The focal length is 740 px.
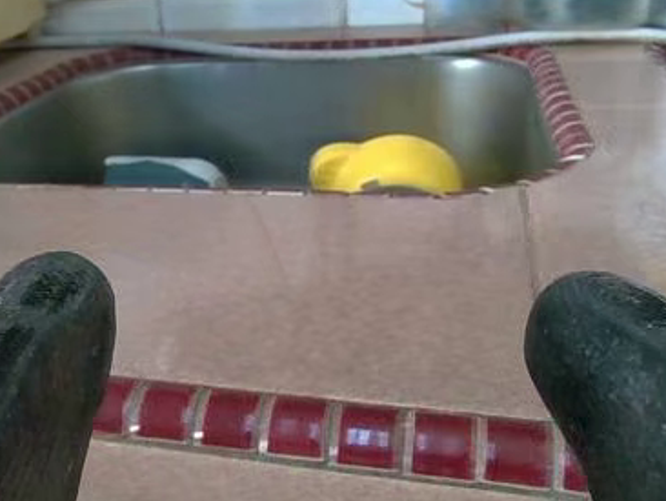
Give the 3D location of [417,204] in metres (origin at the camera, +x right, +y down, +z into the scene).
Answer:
(0.036, -0.020, 0.324)

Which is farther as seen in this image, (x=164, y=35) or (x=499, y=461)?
(x=164, y=35)

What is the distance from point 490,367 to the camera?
21.8 centimetres

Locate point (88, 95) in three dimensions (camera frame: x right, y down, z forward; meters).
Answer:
(-0.219, -0.139, 0.636)

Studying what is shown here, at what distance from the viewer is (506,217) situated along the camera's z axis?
308 millimetres

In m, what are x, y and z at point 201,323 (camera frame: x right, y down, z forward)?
(-0.045, 0.024, 0.246)

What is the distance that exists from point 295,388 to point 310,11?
563 mm

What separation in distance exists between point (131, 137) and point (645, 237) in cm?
49.9

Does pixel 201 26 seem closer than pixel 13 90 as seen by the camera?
No

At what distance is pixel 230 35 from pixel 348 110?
0.485ft

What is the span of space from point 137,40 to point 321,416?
553 mm

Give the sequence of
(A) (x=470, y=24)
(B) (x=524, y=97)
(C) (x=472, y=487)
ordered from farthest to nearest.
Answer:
(A) (x=470, y=24), (B) (x=524, y=97), (C) (x=472, y=487)

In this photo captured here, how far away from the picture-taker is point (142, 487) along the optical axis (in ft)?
0.697

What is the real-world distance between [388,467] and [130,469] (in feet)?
0.248

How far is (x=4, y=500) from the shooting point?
64 mm

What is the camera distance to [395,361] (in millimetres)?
223

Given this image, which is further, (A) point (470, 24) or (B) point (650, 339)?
(A) point (470, 24)

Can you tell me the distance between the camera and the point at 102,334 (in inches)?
3.80

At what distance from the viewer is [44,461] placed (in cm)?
7.5

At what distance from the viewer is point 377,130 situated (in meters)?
0.653

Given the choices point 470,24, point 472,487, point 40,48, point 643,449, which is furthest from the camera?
point 40,48

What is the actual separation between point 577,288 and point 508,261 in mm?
179

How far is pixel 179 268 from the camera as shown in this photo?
0.281 meters
